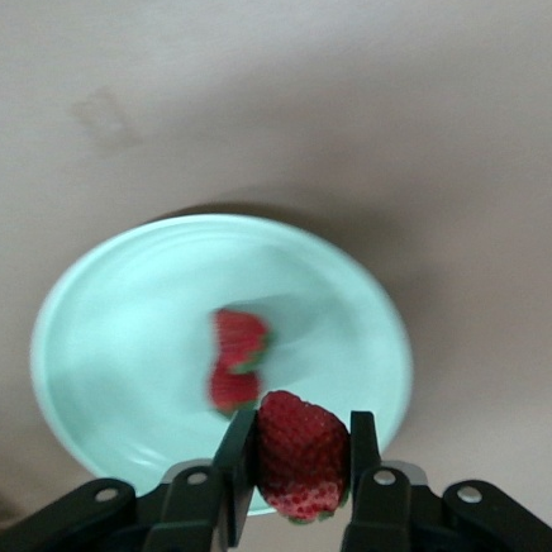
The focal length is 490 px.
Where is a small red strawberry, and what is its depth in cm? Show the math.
Position in the image: (232, 393)
Edges: (225, 416), (238, 375)
Apparent span = √((238 - 225)² + (416 - 375)²) = 43 px
True span ≈ 2.3 cm
Depth = focal length × true span / apparent span = 490 × 2.3 / 43 = 26.2 cm
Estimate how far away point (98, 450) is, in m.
0.281
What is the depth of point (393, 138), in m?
0.243
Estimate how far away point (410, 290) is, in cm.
27.8
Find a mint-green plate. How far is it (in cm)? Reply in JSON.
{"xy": [122, 343], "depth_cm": 27.2}
